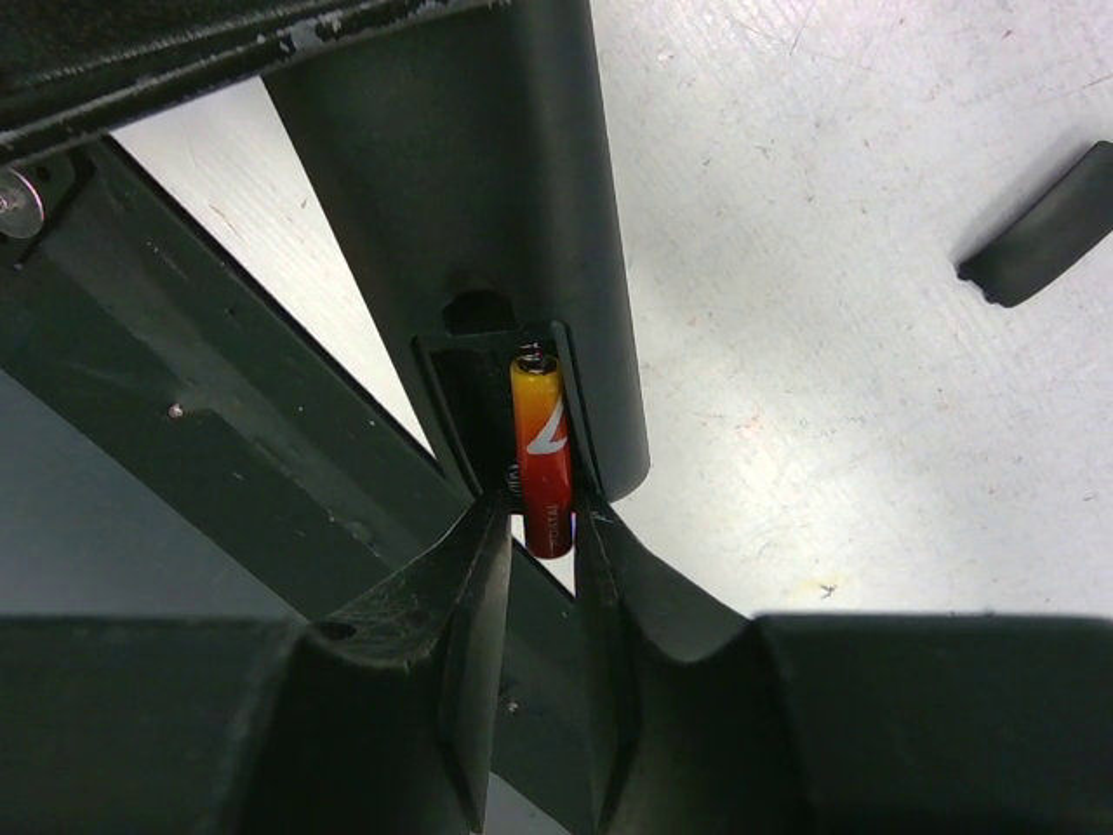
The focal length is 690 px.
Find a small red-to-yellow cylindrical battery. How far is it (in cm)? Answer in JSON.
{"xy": [534, 373], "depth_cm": 12.2}
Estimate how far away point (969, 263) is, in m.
0.247
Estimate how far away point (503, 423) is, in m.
0.138
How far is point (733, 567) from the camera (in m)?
0.333
